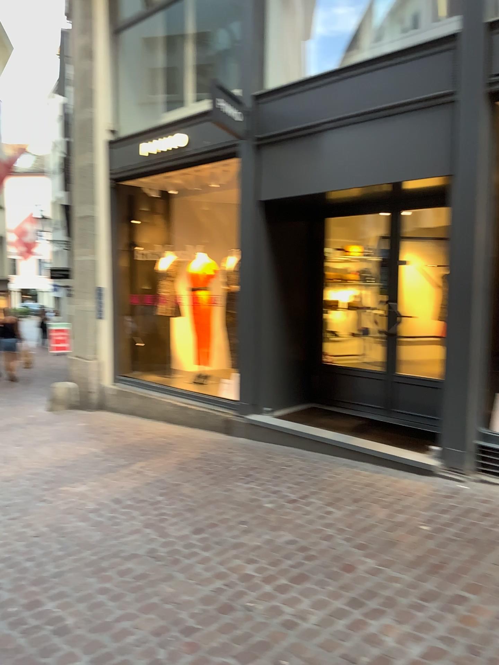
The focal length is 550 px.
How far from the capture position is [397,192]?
4.48 m

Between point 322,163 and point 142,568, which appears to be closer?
point 142,568

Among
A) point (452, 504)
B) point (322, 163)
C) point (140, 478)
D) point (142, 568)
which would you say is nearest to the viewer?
point (142, 568)

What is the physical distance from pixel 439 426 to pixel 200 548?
2134mm

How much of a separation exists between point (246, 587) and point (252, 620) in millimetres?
280

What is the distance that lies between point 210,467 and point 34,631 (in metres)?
2.33

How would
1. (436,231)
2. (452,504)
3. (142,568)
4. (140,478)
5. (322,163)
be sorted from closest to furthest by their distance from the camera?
(142,568) < (452,504) < (436,231) < (140,478) < (322,163)

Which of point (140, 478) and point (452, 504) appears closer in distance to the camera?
point (452, 504)

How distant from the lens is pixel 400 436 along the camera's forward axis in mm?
4781

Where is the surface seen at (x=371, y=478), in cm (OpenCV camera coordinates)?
(93, 116, 420)

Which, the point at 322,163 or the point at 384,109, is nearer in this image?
the point at 384,109

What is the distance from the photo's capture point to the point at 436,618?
2.36m

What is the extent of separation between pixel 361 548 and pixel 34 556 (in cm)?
185

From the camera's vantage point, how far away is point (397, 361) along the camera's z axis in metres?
4.62

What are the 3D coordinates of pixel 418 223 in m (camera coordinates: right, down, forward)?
(1.33, -0.80, 4.33)

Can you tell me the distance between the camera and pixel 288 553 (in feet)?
10.00

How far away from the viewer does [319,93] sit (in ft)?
16.1

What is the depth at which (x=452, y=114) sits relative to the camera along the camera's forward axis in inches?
160

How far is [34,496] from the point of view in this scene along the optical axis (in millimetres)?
4137

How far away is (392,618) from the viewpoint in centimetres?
238

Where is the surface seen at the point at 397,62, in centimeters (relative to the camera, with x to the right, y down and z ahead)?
(118, -208, 437)

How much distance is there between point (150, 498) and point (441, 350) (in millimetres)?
2408

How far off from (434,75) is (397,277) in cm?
155
